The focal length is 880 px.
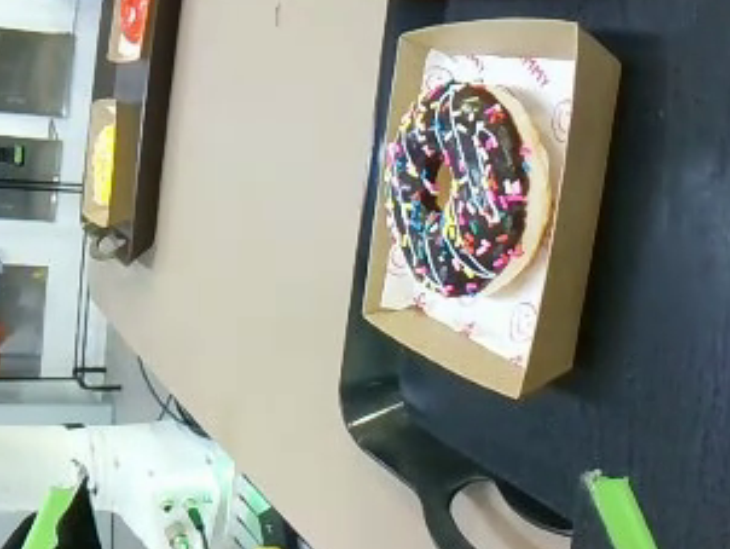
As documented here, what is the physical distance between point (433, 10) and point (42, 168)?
4.196 m

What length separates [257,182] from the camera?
0.654 metres

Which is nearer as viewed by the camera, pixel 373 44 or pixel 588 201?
pixel 588 201

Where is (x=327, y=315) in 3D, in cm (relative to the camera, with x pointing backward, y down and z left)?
(-54.4, 2.6, 2.3)

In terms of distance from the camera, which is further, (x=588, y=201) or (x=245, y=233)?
(x=245, y=233)

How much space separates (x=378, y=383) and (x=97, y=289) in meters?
0.751

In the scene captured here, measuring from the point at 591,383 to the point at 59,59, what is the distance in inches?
168.13

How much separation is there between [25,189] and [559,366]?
4.339 meters

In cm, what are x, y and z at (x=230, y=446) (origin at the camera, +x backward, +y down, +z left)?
(-68.7, 13.8, 10.7)

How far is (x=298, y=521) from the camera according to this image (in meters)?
0.571

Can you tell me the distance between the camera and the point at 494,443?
0.394 metres

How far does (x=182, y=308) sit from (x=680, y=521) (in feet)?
1.901

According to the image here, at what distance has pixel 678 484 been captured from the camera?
300 mm

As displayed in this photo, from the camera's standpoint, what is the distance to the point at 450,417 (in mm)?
426

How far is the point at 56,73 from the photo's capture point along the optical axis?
4.145 metres

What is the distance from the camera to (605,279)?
0.337 metres

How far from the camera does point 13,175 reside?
13.844ft

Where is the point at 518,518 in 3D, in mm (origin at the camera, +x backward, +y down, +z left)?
(-370, 106, -67)

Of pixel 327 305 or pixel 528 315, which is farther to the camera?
pixel 327 305

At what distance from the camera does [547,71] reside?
0.327 metres

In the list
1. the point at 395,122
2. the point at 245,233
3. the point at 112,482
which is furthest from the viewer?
the point at 112,482

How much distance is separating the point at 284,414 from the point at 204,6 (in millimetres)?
408

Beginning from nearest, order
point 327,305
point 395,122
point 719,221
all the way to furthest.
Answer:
1. point 719,221
2. point 395,122
3. point 327,305
